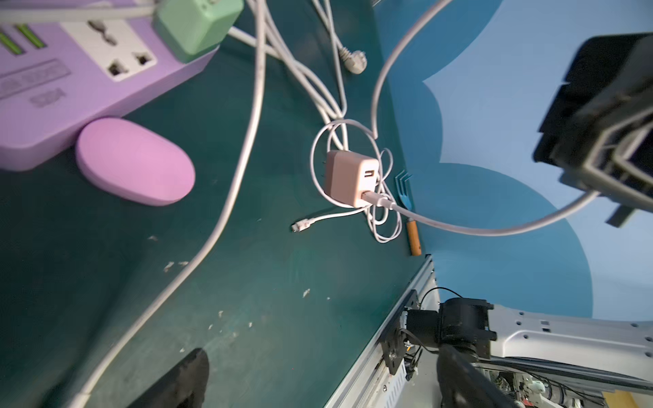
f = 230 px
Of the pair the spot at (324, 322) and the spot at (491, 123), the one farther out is the spot at (491, 123).
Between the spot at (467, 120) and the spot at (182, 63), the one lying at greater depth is the spot at (467, 120).
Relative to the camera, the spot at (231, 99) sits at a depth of 222 millimetres.
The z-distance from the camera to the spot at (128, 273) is 147 millimetres.
